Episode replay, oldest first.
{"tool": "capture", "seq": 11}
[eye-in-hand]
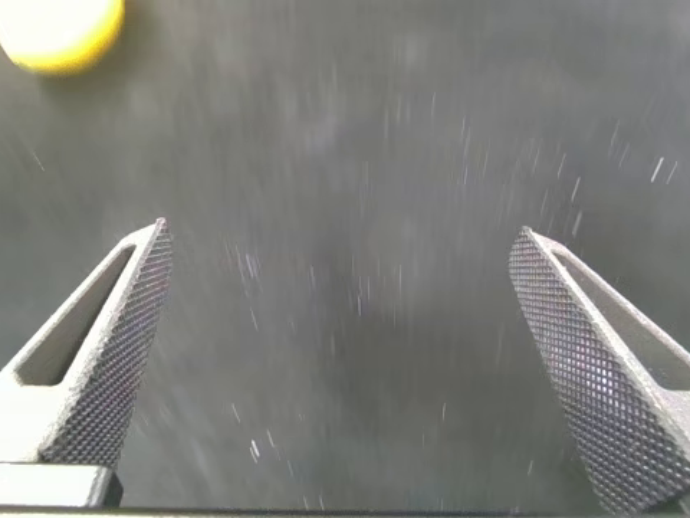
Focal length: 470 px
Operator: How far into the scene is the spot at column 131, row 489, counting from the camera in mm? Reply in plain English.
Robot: Close to 174 mm.
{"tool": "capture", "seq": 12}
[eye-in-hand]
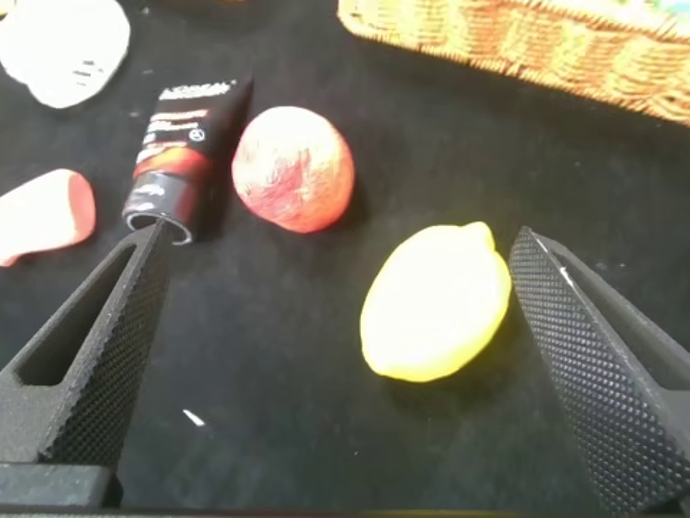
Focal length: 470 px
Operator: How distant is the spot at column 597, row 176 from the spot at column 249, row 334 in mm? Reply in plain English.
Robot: About 218 mm apart.
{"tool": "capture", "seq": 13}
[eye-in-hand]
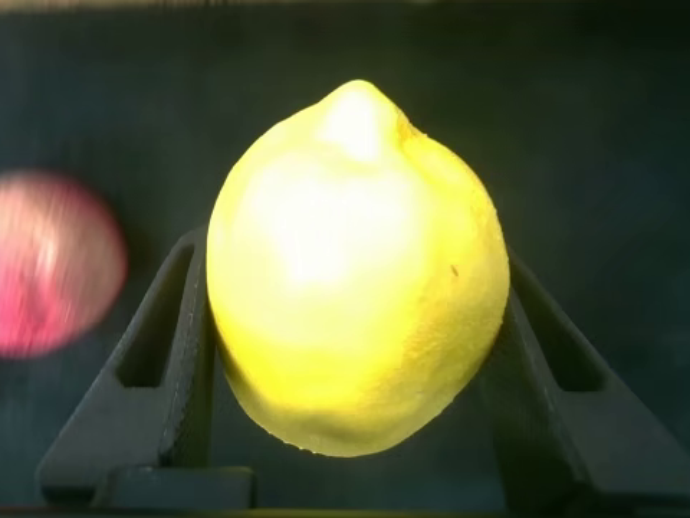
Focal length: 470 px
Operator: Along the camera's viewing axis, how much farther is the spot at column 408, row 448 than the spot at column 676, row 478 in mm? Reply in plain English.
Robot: The spot at column 408, row 448 is 174 mm farther back.
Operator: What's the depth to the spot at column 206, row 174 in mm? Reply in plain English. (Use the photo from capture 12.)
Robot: I'd estimate 296 mm.
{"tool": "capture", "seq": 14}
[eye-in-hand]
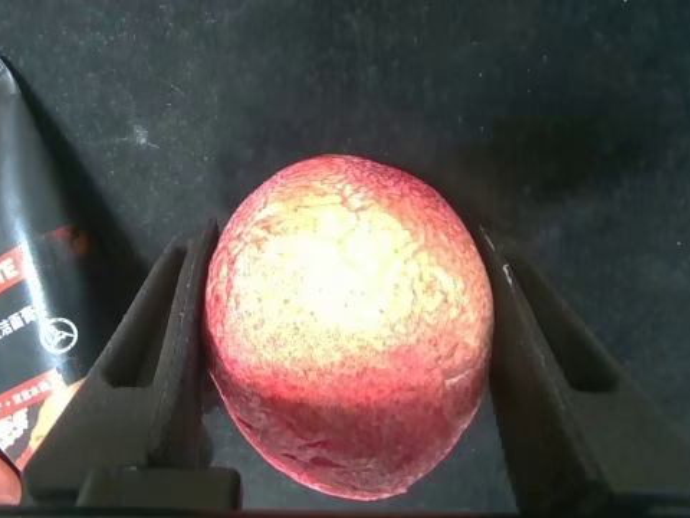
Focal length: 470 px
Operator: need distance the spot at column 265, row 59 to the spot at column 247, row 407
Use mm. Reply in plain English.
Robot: Close to 80 mm.
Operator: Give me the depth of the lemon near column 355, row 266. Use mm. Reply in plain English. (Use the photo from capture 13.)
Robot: Roughly 78 mm.
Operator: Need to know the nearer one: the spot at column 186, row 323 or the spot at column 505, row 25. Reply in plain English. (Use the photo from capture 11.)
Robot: The spot at column 186, row 323 is nearer the lens.
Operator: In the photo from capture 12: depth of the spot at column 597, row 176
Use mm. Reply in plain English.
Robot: 263 mm, roughly.
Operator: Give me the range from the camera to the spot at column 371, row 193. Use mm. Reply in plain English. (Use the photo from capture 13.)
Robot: Somewhere near 80 mm.
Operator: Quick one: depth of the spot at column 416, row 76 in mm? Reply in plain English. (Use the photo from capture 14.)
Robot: The depth is 113 mm.
